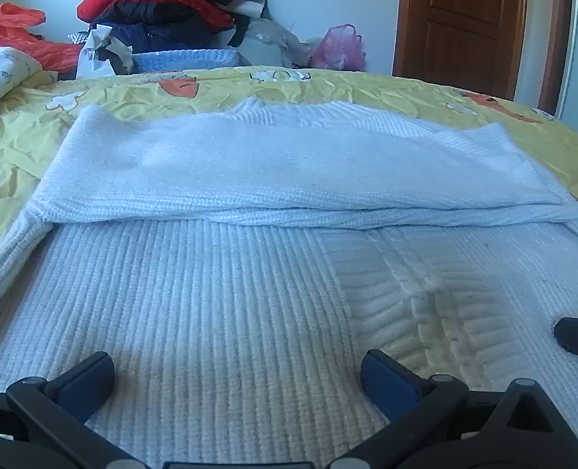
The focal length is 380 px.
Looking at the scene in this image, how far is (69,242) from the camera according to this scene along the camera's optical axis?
179 millimetres

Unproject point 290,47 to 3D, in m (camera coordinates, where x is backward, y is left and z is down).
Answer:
(-1.738, -0.032, -0.923)

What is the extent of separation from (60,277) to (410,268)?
0.176 metres

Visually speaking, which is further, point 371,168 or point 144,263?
point 371,168

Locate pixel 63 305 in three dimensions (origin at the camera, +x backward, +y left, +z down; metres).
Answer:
(-0.146, 0.099, 0.031)

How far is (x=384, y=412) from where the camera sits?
11.4cm

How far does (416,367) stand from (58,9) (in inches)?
105.54

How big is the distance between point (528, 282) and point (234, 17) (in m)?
1.812

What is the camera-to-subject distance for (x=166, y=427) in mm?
109

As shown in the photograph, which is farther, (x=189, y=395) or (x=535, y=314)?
(x=535, y=314)

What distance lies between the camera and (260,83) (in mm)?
513

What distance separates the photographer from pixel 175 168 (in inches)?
8.85

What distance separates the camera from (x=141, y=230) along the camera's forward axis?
0.646ft

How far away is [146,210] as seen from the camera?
0.195 meters

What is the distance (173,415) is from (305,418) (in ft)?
0.146

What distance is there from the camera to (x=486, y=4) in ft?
6.007

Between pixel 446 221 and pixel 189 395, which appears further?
pixel 446 221

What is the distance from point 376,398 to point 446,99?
1.932 feet

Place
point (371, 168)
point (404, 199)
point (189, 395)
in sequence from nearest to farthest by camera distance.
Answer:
point (189, 395)
point (404, 199)
point (371, 168)

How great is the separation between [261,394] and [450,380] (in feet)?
0.214

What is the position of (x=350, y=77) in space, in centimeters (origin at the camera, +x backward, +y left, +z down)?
(-61.2, -11.0, -26.7)

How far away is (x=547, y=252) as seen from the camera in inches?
8.71

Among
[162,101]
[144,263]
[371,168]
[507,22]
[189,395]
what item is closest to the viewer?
[189,395]
